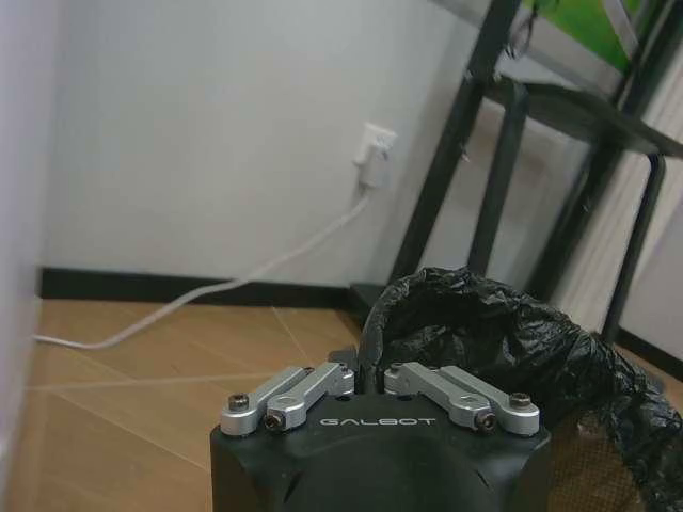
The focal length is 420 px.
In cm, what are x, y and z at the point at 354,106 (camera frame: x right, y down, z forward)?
(2.4, -31.3, 83.4)

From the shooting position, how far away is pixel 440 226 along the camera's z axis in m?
1.09

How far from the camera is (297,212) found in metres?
0.88

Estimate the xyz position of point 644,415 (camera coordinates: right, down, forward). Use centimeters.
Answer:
(17.9, 9.0, 24.7)

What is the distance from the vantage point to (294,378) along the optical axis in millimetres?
173

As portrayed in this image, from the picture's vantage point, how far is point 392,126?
2.930 ft

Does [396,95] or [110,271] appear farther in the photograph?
[396,95]

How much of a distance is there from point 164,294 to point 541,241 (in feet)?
3.62

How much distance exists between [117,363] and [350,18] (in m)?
0.70

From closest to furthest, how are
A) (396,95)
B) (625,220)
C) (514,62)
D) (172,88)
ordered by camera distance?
(172,88)
(396,95)
(514,62)
(625,220)

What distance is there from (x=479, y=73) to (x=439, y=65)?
132mm

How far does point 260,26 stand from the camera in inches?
27.35

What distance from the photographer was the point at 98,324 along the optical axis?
691 mm

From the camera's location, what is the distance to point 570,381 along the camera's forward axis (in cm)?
26.8

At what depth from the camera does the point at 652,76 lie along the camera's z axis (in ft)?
3.30

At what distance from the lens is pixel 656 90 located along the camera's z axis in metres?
1.07

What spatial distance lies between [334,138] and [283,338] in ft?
1.36

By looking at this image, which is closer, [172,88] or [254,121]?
[172,88]

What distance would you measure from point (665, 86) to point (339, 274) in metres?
0.97

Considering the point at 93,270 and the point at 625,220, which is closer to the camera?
the point at 93,270

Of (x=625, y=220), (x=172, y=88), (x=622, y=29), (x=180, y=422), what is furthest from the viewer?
(x=625, y=220)

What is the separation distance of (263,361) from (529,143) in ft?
2.91

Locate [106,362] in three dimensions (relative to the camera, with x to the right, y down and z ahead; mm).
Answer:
(-351, 147, 620)
